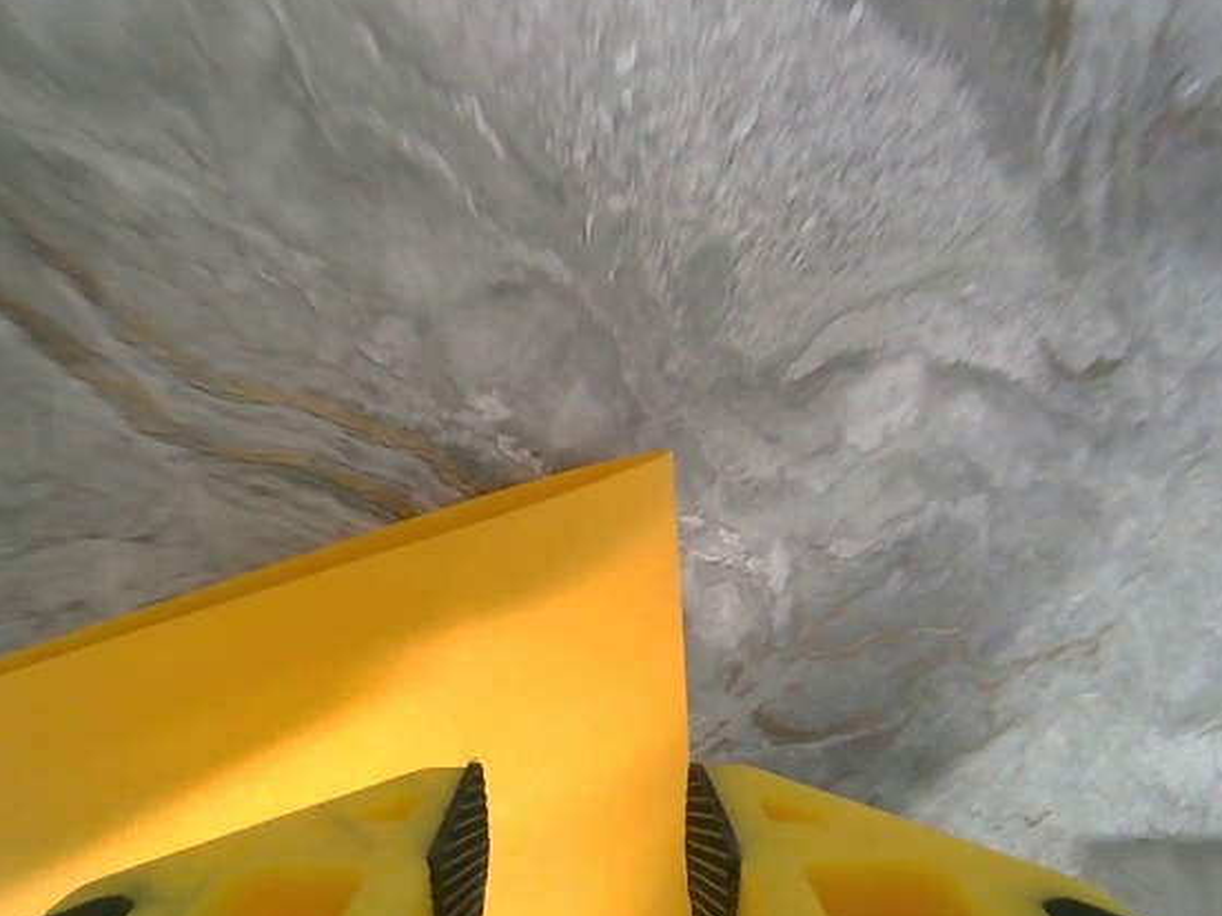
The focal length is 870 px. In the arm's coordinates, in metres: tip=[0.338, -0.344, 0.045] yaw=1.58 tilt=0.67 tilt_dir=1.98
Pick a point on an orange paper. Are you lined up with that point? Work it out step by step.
Orange paper: pixel (502, 628)
Where the gripper would land if lowered vertically: (456, 710)
Gap right in the picture ≈ 0.008 m
Gap up in the picture ≈ 0.010 m
Picture right, in the arm's axes = (cos(yaw), sin(yaw)) = (cos(1.58), sin(1.58)) = (-0.009, 1.000)
Picture up, in the arm's axes = (-sin(yaw), cos(yaw)) = (-1.000, -0.009)
Move = gap right × picture right + gap up × picture up = 0.008 × (-0.009, 1.000) + 0.010 × (-1.000, -0.009) = (-0.010, 0.008) m
Target = tip + move = (0.338, -0.344) + (-0.010, 0.008) = (0.328, -0.336) m
Length of the move = √((-0.010)² + 0.008²) = 0.013 m
Lined up (within 0.02 m)? 0.013 < 0.02, so yes
